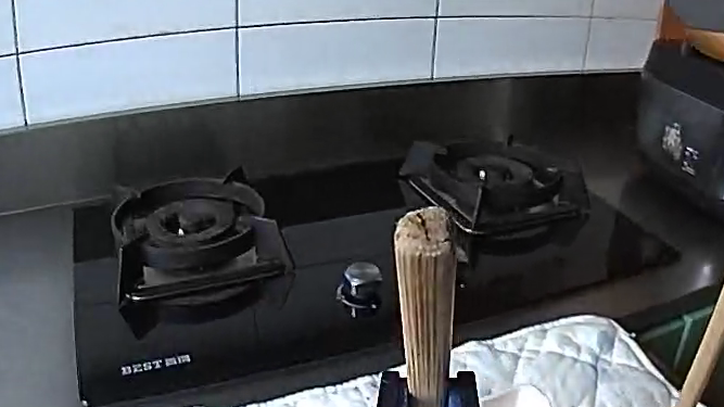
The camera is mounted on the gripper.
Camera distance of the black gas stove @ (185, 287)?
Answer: Approximately 27.8 in
